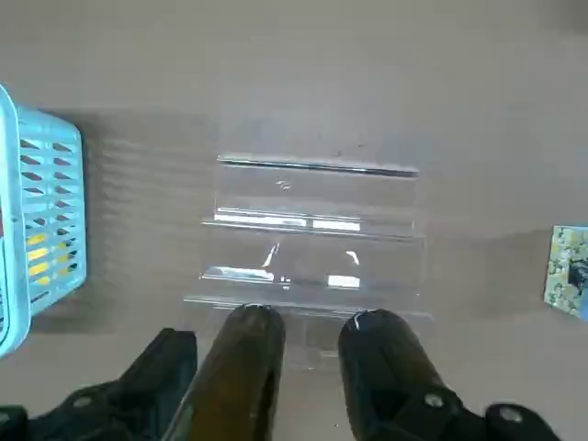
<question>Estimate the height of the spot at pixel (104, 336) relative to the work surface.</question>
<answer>0.0 centimeters</answer>
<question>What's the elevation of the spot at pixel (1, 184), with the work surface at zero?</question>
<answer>17.5 centimeters</answer>
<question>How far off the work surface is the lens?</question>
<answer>53.2 centimeters</answer>
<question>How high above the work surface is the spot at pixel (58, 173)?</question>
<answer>6.3 centimeters</answer>
